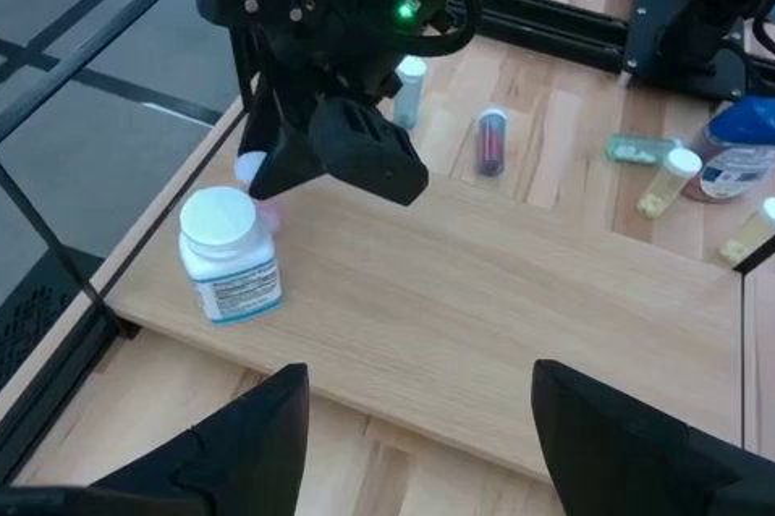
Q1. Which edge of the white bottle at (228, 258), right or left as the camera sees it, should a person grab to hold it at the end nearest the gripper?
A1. Right

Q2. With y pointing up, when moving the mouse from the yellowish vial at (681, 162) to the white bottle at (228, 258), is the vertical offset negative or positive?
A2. Negative

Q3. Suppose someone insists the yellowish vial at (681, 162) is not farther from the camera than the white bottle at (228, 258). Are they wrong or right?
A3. Wrong

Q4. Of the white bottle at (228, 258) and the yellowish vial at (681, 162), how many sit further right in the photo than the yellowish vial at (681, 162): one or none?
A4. None

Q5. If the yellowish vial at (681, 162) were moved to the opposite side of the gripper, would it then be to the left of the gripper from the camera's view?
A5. Yes

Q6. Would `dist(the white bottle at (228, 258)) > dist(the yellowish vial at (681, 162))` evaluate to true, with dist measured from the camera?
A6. No

